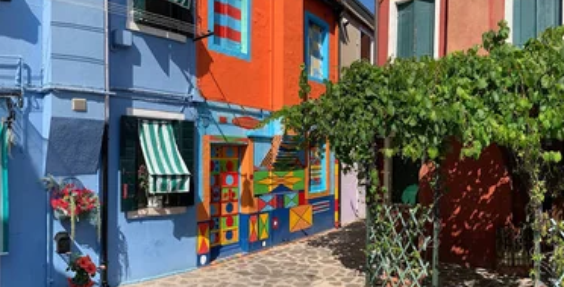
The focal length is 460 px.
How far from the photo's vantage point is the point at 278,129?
11.3m

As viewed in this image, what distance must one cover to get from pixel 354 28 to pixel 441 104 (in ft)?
34.2

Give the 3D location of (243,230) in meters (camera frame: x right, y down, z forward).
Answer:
(-0.91, 2.02, 10.67)

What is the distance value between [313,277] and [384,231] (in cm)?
238

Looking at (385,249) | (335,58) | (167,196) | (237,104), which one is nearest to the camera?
(385,249)

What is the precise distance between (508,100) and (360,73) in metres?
2.00

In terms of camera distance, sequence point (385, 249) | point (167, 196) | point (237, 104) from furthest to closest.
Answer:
point (237, 104) > point (167, 196) > point (385, 249)

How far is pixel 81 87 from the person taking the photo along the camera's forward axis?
7.26 m

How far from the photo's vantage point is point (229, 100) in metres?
10.2

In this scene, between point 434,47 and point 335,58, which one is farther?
point 335,58

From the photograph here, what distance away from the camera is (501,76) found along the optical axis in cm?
559

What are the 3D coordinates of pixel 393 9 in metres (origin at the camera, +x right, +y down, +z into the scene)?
(2.41, -2.88, 10.30)

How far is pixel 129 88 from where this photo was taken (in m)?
8.07

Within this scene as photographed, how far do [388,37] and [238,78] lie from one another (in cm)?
340

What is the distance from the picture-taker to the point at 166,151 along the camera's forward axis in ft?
27.8

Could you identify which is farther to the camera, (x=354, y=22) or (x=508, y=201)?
(x=354, y=22)

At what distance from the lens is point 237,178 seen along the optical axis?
10651 mm

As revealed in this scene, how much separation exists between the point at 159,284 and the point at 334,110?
4.35 metres

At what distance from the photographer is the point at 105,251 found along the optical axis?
25.2 ft

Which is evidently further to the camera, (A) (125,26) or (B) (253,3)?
(B) (253,3)

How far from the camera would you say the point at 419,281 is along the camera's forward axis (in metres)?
6.68

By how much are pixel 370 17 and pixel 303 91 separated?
9.59m

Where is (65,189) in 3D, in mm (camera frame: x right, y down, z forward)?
(-3414, 721, 7199)
